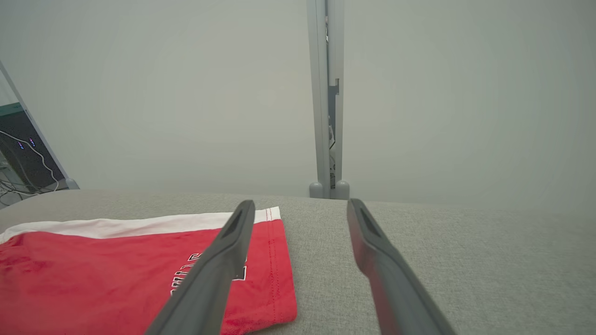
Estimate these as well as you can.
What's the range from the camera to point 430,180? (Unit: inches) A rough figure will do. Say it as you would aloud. twenty-three inches
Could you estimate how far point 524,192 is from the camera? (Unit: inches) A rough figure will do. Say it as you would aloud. twenty-one inches
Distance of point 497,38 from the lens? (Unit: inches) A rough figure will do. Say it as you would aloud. sixteen inches
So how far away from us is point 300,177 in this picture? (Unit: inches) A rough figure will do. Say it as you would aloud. twenty-six inches
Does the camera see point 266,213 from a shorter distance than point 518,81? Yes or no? yes
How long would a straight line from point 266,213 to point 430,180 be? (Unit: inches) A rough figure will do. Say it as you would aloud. nineteen inches
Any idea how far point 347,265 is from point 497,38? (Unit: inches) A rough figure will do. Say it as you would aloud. twenty-one inches
